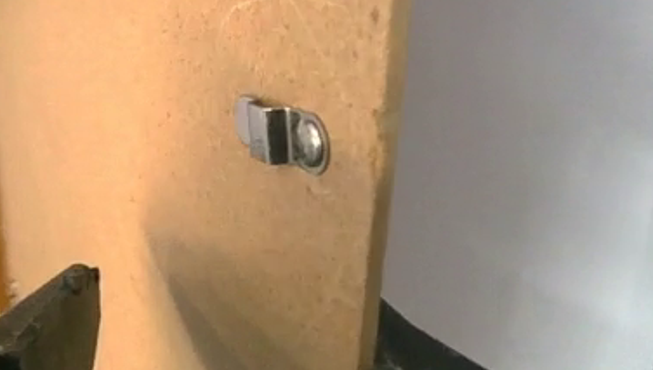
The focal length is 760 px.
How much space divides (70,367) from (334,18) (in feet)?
0.248

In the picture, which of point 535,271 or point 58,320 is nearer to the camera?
point 58,320

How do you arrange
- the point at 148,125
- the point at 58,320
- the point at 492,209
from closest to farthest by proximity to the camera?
the point at 58,320 → the point at 148,125 → the point at 492,209

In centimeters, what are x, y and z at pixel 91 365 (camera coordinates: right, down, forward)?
(-4.5, 3.5, 14.0)

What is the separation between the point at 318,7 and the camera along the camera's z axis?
3.59 inches

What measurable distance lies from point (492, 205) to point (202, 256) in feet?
0.412

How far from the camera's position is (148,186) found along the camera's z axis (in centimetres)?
14.5

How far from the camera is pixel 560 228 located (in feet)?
0.741

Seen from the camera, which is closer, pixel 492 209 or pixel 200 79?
pixel 200 79

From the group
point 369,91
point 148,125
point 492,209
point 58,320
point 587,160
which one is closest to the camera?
point 369,91

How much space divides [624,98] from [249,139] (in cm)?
13.1

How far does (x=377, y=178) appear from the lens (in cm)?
9.0

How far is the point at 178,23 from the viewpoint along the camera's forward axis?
122mm

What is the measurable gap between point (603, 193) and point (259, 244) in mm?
133

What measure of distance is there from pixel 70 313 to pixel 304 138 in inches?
2.15

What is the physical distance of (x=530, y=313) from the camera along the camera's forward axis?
0.240 m

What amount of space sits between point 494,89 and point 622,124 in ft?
0.116

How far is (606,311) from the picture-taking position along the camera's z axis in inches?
8.91

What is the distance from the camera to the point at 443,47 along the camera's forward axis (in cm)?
22.7

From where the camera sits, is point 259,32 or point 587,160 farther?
point 587,160

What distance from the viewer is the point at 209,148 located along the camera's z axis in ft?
0.402

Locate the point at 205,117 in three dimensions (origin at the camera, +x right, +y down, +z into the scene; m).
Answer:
(-0.020, -0.011, 0.121)

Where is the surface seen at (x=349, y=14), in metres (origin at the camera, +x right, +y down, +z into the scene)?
(0.002, -0.019, 0.087)
